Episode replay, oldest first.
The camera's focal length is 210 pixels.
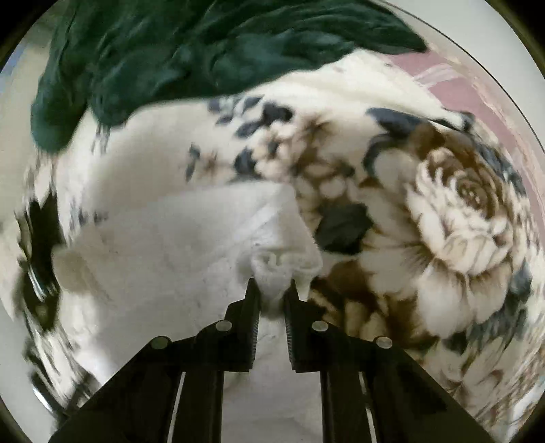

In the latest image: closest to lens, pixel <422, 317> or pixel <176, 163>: Pixel <422, 317>.
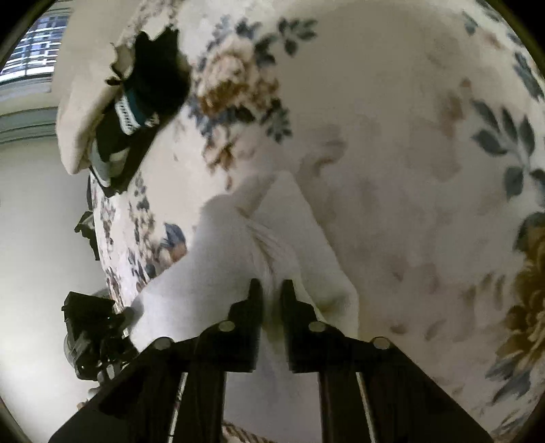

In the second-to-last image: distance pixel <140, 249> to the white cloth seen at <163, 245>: 3.6 cm.
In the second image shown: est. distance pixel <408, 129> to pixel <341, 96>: 5.6 cm.
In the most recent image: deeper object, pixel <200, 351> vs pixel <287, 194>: Pixel <287, 194>.
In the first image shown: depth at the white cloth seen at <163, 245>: 17.9 cm.
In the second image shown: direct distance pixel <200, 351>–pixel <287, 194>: 12.6 cm.
